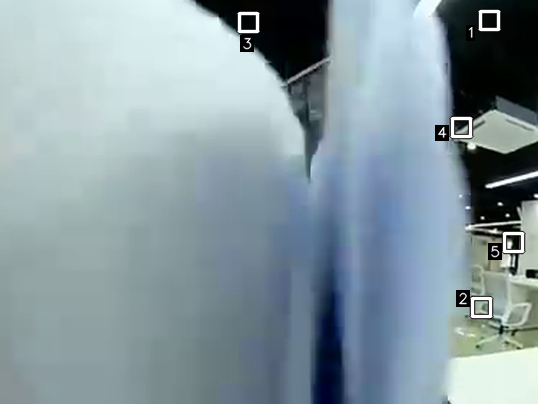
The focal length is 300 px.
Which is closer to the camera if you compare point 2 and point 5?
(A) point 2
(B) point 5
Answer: (A)
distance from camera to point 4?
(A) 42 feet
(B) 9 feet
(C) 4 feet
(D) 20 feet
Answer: (B)
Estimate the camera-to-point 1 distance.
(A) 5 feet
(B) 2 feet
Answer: (A)
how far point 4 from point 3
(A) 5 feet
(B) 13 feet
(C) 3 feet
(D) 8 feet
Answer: (D)
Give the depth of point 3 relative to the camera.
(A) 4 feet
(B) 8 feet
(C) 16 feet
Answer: (B)
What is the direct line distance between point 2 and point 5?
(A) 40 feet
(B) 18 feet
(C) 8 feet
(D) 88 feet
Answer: (C)
